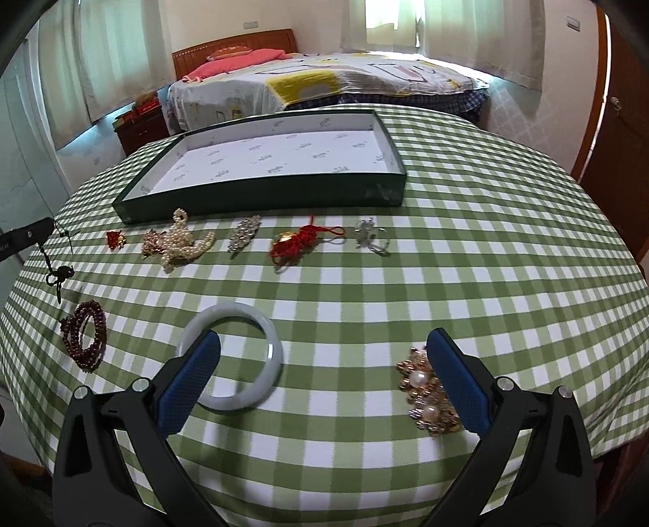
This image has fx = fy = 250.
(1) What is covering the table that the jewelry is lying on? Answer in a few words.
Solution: A green and white checkered tablecloth
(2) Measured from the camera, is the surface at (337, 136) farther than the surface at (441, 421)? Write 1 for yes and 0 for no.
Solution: 1
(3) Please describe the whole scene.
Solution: Several pieces of jewelry, including a pale bangle, a dark red beaded bracelet and some pearl-decorated pieces, are spread out on a table with a green and white checkered cloth. An open, shallow box with dark green sides and a white patterned inside sits behind them, and two black gripper fingers with blue pads reach in from the front. In the background there is a bed with a wooden headboard, along with curtained windows and a brown door.
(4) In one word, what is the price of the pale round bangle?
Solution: Unknown
